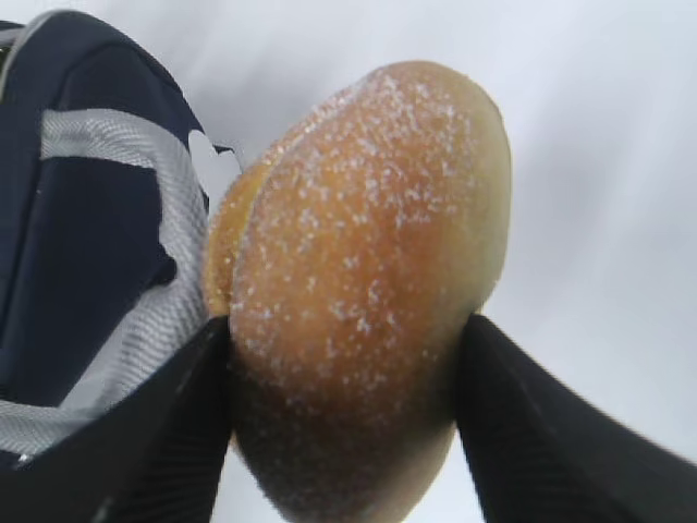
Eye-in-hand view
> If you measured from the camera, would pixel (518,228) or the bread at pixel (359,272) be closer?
The bread at pixel (359,272).
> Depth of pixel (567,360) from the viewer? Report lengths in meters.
Approximately 0.295 meters.
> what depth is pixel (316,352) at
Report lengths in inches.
Approximately 3.6 inches.
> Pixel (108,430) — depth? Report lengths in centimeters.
Approximately 7.6 centimeters.
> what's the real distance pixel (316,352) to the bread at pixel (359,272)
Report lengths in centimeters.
Approximately 1.6 centimeters.
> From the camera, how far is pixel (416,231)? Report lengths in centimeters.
Approximately 9.7 centimeters.
